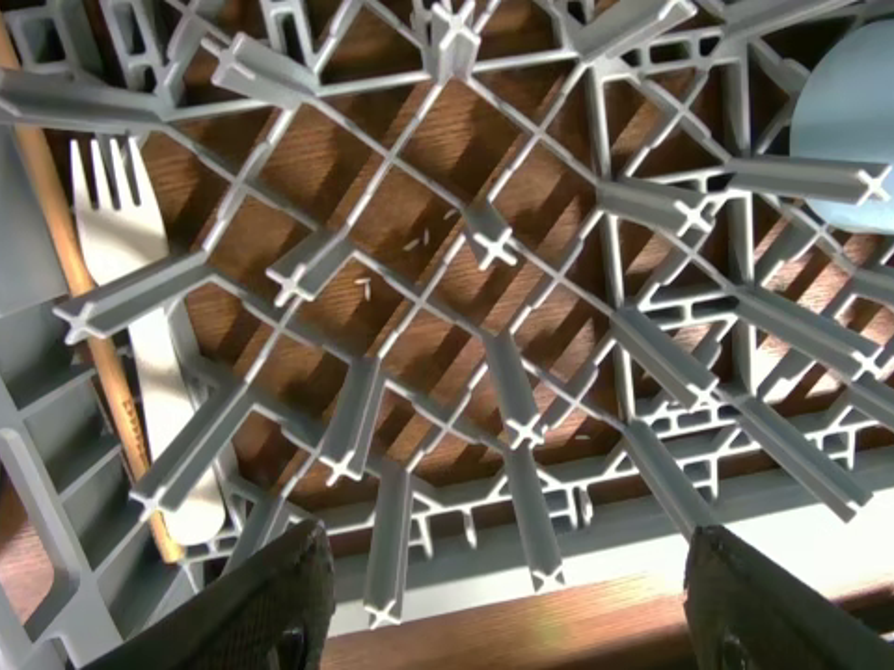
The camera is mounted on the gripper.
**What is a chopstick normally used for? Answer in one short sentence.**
It is normally used as one of a pair for picking up and eating food.

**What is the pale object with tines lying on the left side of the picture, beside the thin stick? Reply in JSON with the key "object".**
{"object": "fork"}

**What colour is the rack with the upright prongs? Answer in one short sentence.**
The rack is grey.

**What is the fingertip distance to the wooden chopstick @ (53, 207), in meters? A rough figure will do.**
0.21 m.

